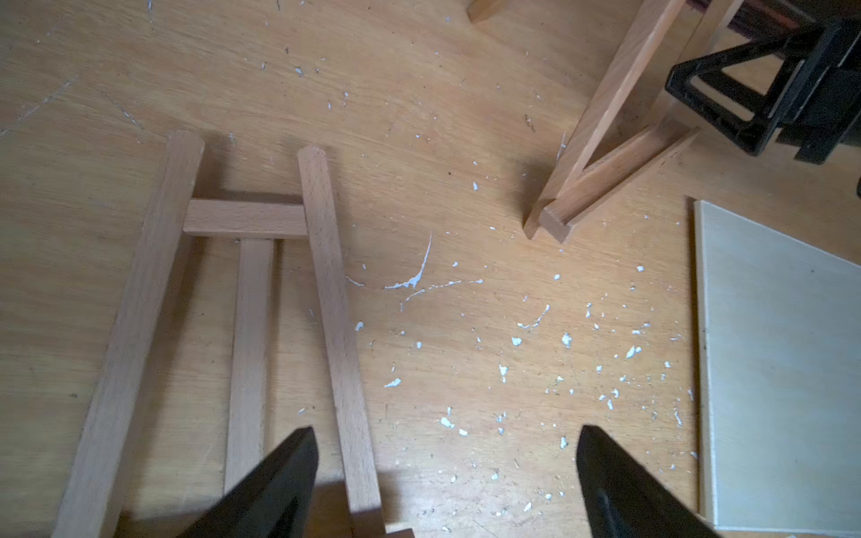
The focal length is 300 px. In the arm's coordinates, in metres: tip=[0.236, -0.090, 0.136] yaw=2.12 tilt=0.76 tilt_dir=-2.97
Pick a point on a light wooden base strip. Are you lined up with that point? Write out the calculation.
Light wooden base strip: at (246, 423)
Spot straight below the gripper: (379, 389)
Error right in the picture: about -0.079 m
Error up in the picture: about -0.013 m
Picture right, in the arm's axes = (cos(yaw), sin(yaw)) = (cos(2.12), sin(2.12)) = (-0.522, 0.853)
Picture up, in the arm's axes = (-sin(yaw), cos(yaw)) = (-0.853, -0.522)
Move = error right * picture right + error up * picture up = -0.079 * (-0.522, 0.853) + (-0.013) * (-0.853, -0.522) = (0.052, -0.061) m
New position = tip + move = (0.236, -0.090) + (0.052, -0.061) = (0.288, -0.151) m
Length of the move = sqrt(0.052^2 + (-0.061)^2) = 0.080 m
Lined up (within 0.02 m)? 0.080 >= 0.02, so no
